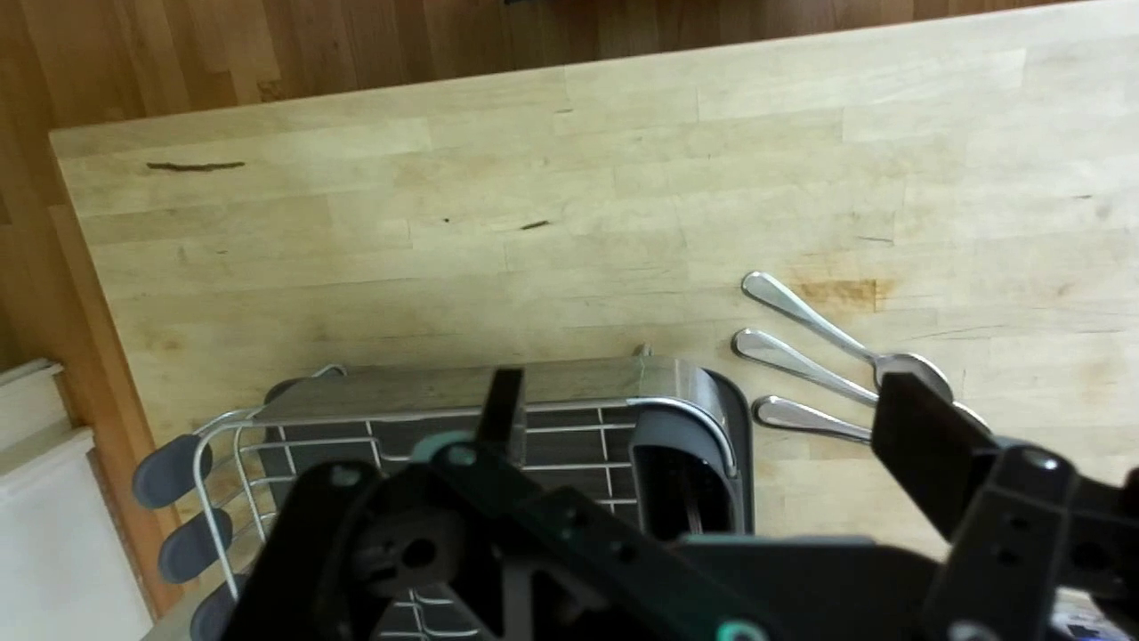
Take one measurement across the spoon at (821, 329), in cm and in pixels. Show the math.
Real span ≈ 16.5 cm
Opposite edges: (741, 286), (952, 399)
Apparent span = √((952 − 741)² + (399 − 286)²) = 239 px
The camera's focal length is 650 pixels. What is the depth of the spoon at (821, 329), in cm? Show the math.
Depth = focal length × real span ÷ apparent span = 650 × 16.5 ÷ 239 = 44.9 cm
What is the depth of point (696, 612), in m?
0.07
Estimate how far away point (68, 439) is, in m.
1.79
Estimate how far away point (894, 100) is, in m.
0.41
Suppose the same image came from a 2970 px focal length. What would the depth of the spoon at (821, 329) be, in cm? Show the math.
Depth = focal length × real span ÷ apparent span = 2970 × 16.5 ÷ 239 = 205.0 cm
